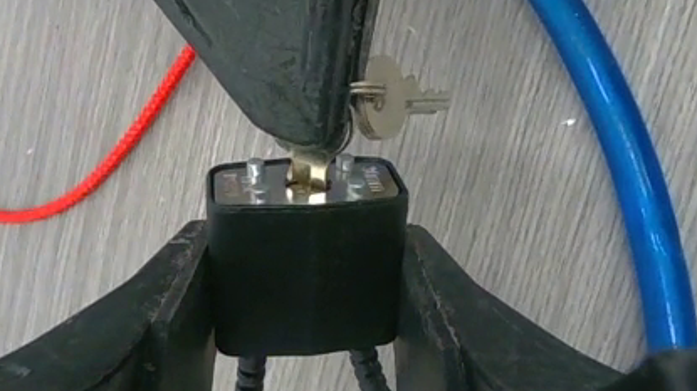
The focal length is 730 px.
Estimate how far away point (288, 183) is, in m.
0.121
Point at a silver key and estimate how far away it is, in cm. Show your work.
Pixel: (392, 98)
Edge pixels: (374, 138), (412, 76)
Size in the image = sqrt((412 - 374)**2 + (138 - 76)**2) = 73 px
Physical size ~ 1.3 cm
Depth = focal length * physical size / size in the image = 730 * 1.3 / 73 = 13.0 cm
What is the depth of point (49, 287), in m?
0.319
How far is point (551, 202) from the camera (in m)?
0.202
